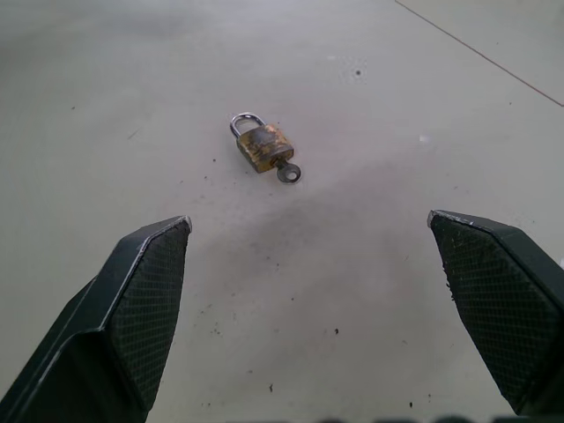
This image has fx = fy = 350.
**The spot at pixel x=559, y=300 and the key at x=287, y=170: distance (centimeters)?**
approximately 14.0 centimeters

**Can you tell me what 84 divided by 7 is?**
84 divided by 7 is 12.

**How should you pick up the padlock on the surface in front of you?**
Grip its body firmly, avoiding the key.

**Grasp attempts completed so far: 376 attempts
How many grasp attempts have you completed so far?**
I have completed 376 grasp attempts so far.

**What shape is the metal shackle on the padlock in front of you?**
A curved U shape.

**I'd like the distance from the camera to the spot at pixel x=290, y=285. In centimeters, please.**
approximately 14.9 centimeters

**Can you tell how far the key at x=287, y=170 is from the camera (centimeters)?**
approximately 18.6 centimeters

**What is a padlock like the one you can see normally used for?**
It is used to secure things such as gates, lockers or chests.

